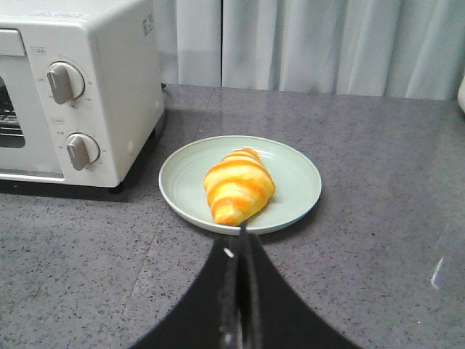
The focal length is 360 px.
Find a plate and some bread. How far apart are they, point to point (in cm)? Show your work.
Plate: pixel (294, 174), depth ≈ 46.5 cm
Bread: pixel (237, 185), depth ≈ 38.5 cm
Difference in the image plane ≈ 7.6 cm
Depth difference = 46.5 - 38.5 = 8.0 cm
Distance = √(difference in the image plane² + depth difference²) = √(7.6² + 8.0²) = 11.0 cm
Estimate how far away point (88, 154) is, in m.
0.38
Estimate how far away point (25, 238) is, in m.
0.38
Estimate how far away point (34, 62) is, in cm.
33.2
